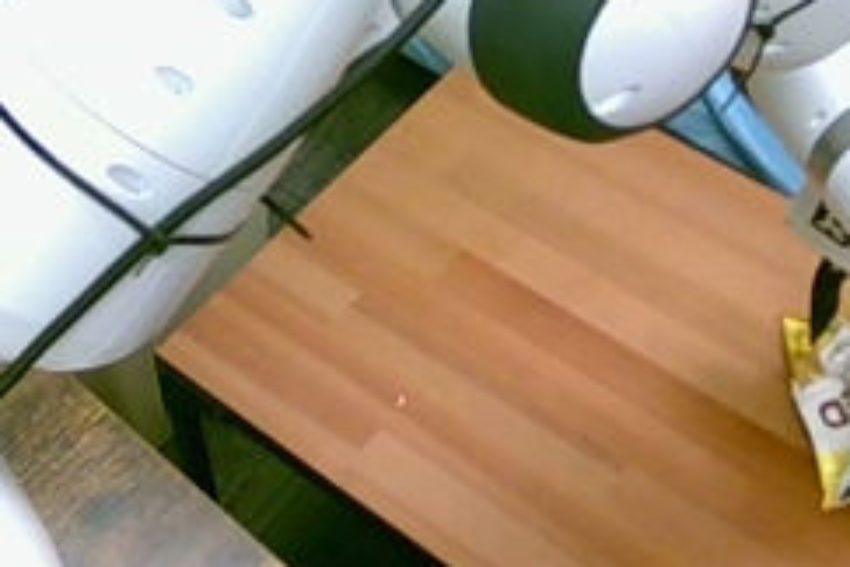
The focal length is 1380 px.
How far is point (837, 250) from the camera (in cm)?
95.3
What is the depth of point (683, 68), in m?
0.44
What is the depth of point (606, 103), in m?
0.45
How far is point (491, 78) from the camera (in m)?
0.45
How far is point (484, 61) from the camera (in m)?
0.45
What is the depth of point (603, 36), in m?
0.43
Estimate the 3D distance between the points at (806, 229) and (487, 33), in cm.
59.8
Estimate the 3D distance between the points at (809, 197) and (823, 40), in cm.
38.6
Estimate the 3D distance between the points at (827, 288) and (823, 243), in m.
0.05
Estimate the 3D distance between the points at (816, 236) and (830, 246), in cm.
1.2
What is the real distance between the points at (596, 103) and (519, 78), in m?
0.03
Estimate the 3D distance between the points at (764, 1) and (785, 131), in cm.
26.9
